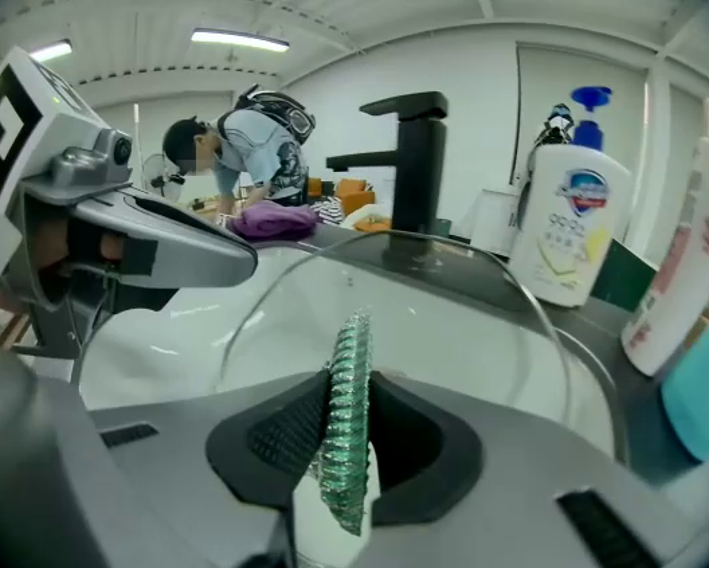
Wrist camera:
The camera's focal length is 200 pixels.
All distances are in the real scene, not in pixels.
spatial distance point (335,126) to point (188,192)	2.8 m
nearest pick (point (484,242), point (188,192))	point (484,242)
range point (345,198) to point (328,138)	1.3 m
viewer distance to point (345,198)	2.6 m
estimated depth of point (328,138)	2.9 m
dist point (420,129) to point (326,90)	3.8 m
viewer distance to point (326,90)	2.5 m
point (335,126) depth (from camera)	2.8 m
